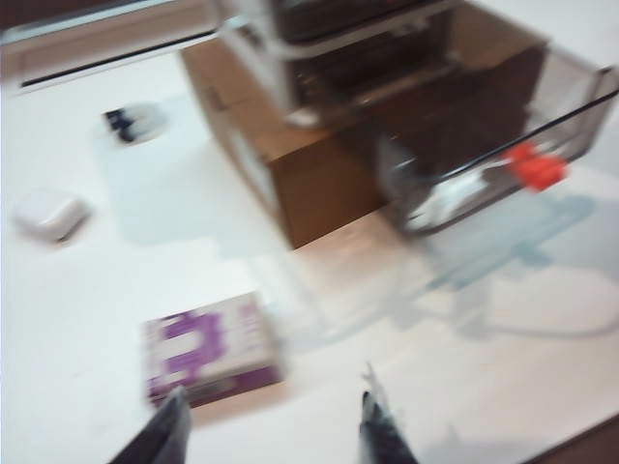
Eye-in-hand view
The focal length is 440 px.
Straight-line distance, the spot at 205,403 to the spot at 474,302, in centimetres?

18.6 cm.

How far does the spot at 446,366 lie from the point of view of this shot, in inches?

10.6 in.

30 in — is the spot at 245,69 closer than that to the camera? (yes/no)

Yes.

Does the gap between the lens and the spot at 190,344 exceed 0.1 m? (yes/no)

Yes.

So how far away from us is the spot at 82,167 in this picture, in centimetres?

42.9 cm.

